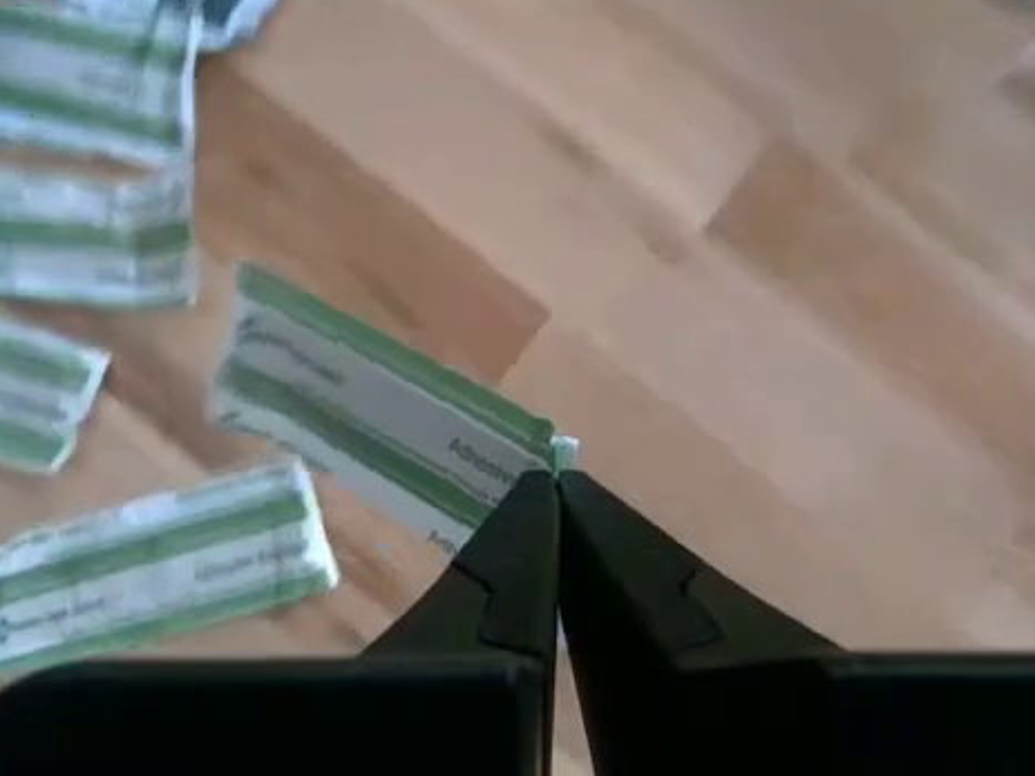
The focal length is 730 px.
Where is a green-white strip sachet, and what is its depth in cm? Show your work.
Pixel: (209, 553)
Edge pixels: (124, 505), (161, 634)
Size in pixels = √((161 − 124)² + (634 − 505)²) = 134 px
Physical size ≈ 3.3 cm
Distance = focal length × physical size / size in pixels = 730 × 3.3 / 134 = 18.0 cm
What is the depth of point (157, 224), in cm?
18.8
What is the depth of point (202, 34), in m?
0.193
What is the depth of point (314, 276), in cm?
19.1
